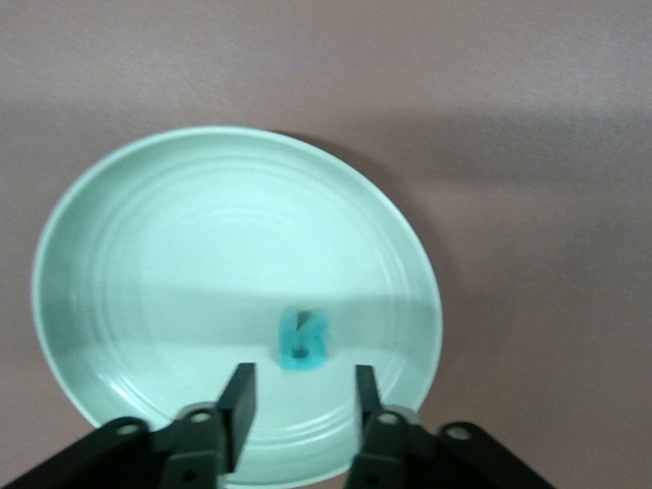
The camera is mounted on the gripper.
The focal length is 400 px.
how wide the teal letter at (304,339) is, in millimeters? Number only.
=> 28
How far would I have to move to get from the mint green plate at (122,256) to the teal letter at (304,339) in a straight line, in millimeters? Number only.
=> 103
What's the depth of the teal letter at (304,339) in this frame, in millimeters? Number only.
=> 206
